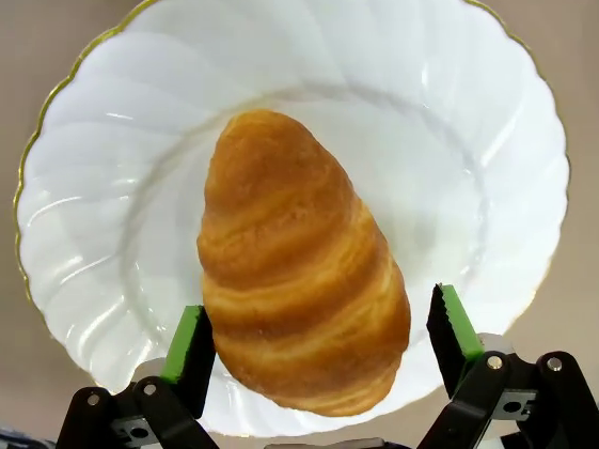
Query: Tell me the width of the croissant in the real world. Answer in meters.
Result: 0.060 metres
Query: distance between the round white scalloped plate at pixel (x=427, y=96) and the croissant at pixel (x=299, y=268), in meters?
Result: 0.065 metres
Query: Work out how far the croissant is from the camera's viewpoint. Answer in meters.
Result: 0.103 metres
